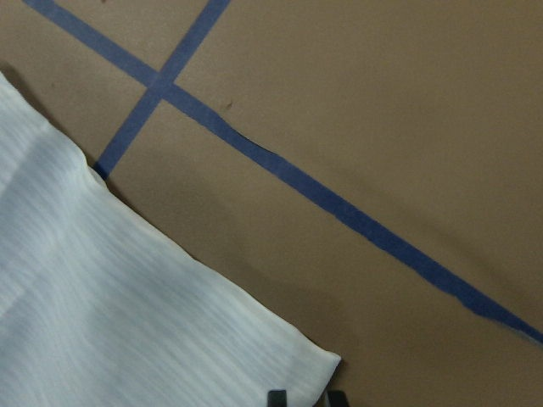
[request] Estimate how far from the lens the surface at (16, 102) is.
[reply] Roughly 207 millimetres.
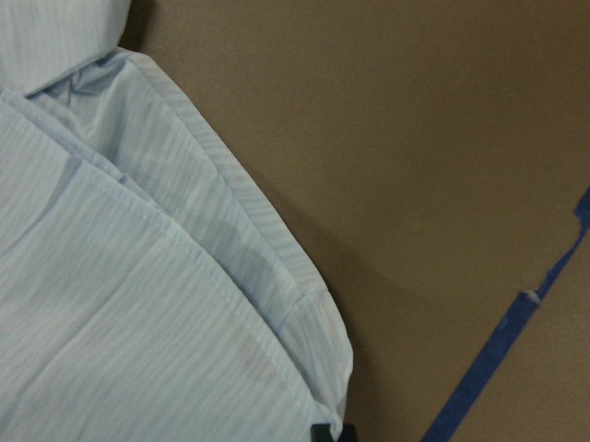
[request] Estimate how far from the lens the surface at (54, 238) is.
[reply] Roughly 210 millimetres.
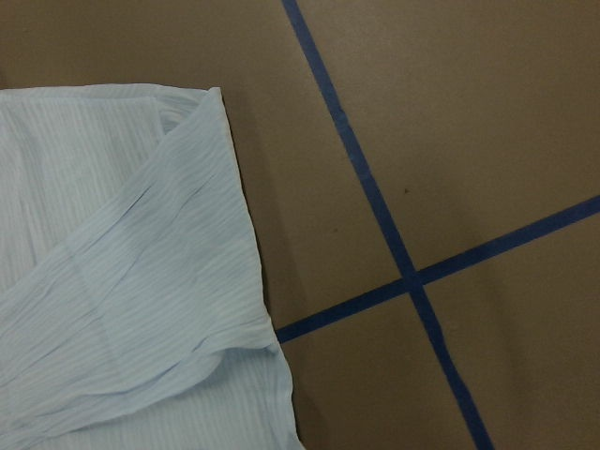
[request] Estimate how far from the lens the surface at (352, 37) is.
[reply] Roughly 316 millimetres.
